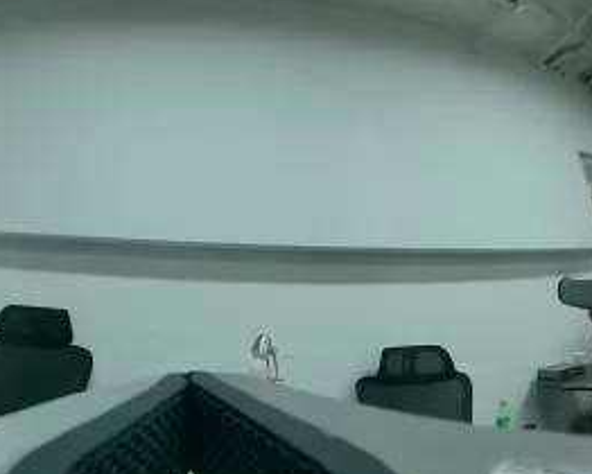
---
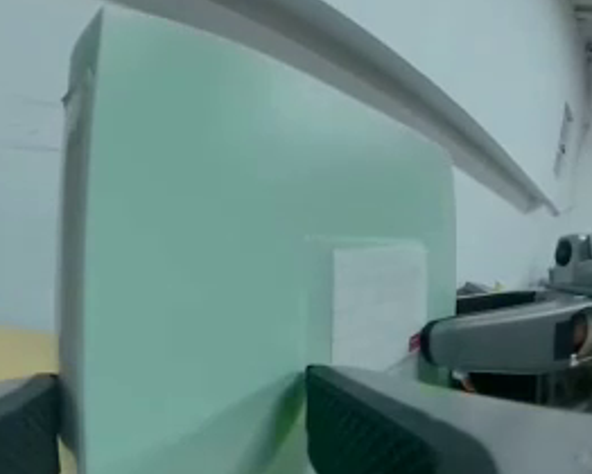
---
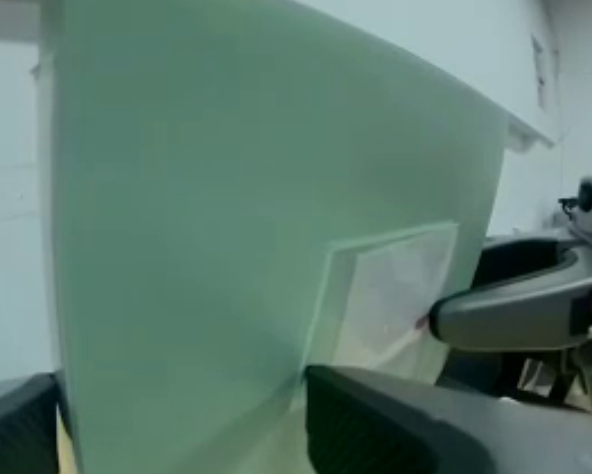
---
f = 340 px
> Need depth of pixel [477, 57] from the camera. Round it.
5 feet from the camera.
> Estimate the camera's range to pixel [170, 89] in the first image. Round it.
5 feet.
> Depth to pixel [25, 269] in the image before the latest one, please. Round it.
The camera is 2 feet from pixel [25, 269] in the image before the latest one.
